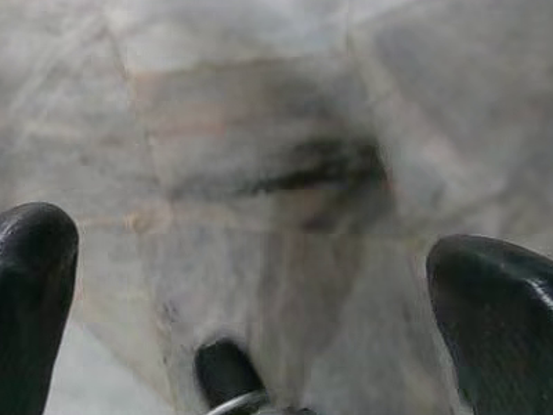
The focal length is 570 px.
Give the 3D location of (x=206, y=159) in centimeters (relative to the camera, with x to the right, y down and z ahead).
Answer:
(-8.3, -5.6, 65.4)

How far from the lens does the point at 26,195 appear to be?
0.623 m

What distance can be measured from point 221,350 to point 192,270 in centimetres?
9.8

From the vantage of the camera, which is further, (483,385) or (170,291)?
(170,291)

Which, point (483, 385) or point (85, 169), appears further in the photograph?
point (85, 169)

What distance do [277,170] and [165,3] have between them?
247mm

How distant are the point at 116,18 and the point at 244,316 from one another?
0.388 meters

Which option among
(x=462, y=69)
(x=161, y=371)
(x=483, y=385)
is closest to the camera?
(x=483, y=385)

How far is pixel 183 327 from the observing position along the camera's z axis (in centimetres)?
62.9

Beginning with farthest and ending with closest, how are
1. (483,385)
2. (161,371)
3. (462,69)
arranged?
1. (462,69)
2. (161,371)
3. (483,385)

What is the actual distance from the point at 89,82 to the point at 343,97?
0.307 metres

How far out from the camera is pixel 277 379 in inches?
25.13

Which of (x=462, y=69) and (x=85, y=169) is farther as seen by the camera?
(x=462, y=69)

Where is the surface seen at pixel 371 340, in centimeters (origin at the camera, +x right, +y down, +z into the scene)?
(10.9, 15.6, 65.8)

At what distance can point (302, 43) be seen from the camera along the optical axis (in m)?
0.686

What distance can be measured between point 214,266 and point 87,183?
0.583ft

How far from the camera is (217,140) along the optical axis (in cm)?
65.8

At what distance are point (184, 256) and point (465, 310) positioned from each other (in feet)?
1.851

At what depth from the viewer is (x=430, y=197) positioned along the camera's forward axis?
27.19 inches

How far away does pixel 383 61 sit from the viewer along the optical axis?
70.2cm

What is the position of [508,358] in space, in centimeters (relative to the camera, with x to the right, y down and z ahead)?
(3.2, 2.1, 8.0)

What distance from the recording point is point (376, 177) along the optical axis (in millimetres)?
681

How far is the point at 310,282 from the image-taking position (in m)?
0.655
